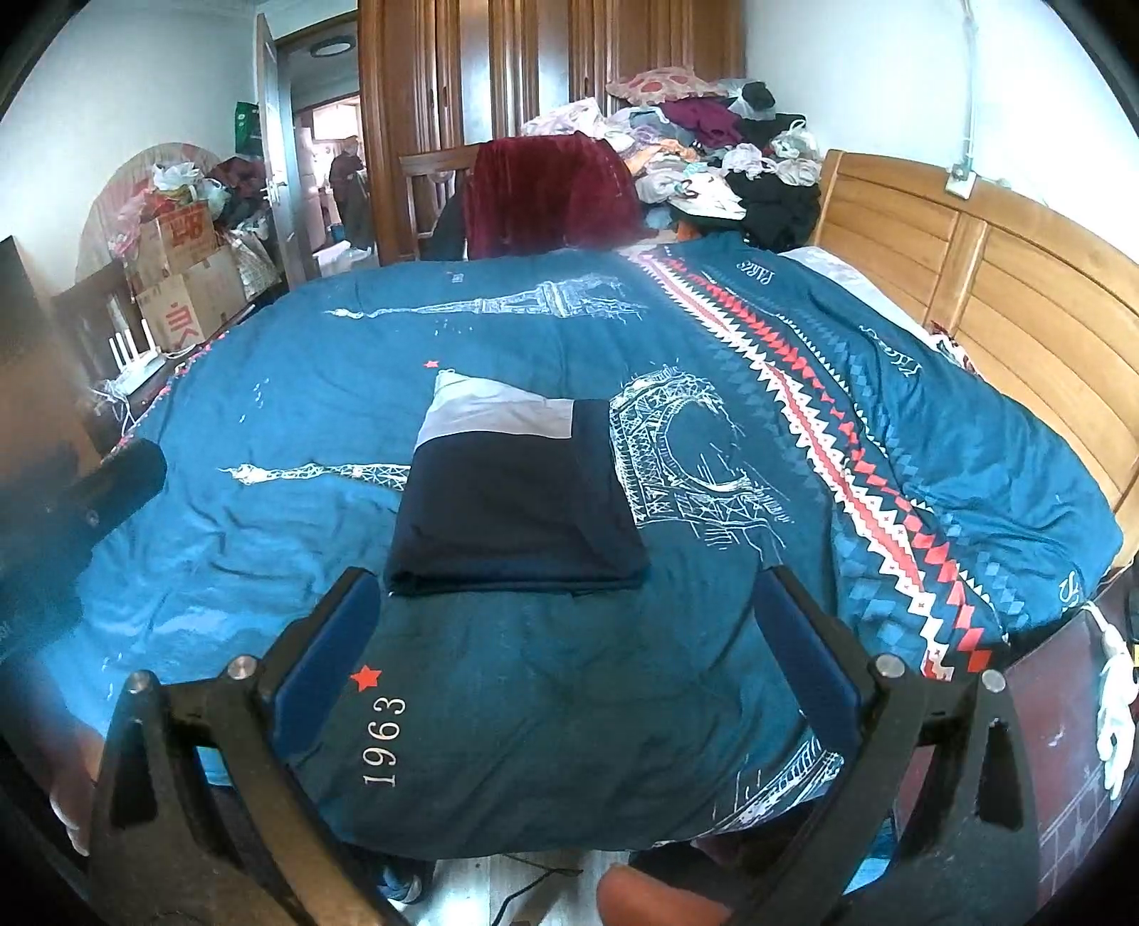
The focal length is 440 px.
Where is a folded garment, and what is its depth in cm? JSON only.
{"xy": [513, 499], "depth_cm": 46.8}
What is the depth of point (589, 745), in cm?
29.2
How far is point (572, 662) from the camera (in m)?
0.35
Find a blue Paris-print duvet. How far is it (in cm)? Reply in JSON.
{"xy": [285, 371], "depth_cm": 74.8}
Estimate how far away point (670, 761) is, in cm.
27.6
